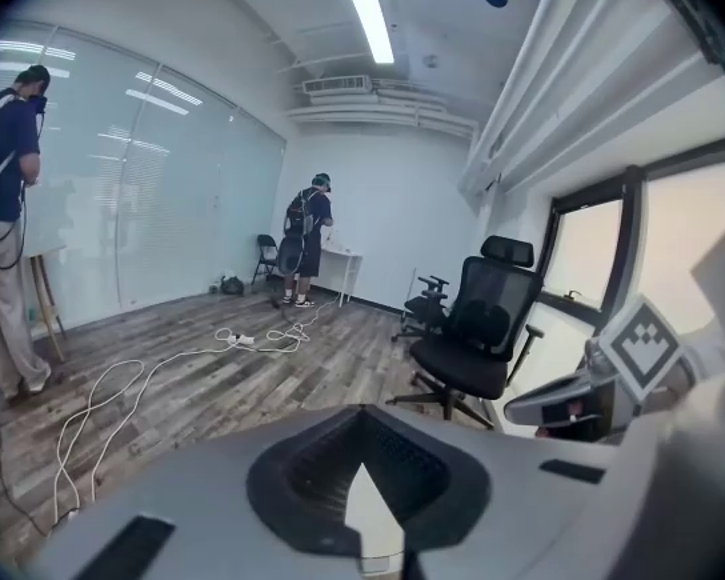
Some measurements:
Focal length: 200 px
Prompt: distance camera the point at (187, 362)
(in feet)
Response: 3.4ft

Prompt: Please determine how far apart the point at (296, 254) and the point at (187, 362) are. (in feet)
Response: 5.0ft

Prompt: distance from camera to the point at (323, 215) (feet)?
Response: 7.3ft

Prompt: What's the z-distance of the point at (487, 211) from the camera (feet)?
Response: 6.9ft

Prompt: Where along the depth axis is the point at (296, 254), counting from the camera (feet)?
Response: 7.2ft

Prompt: what's the real distance the point at (359, 224) to the point at (373, 268)
(in feet)
Response: 2.3ft

Prompt: Find the distance between the point at (373, 268) and the camera. (in feet)
Response: 10.0ft

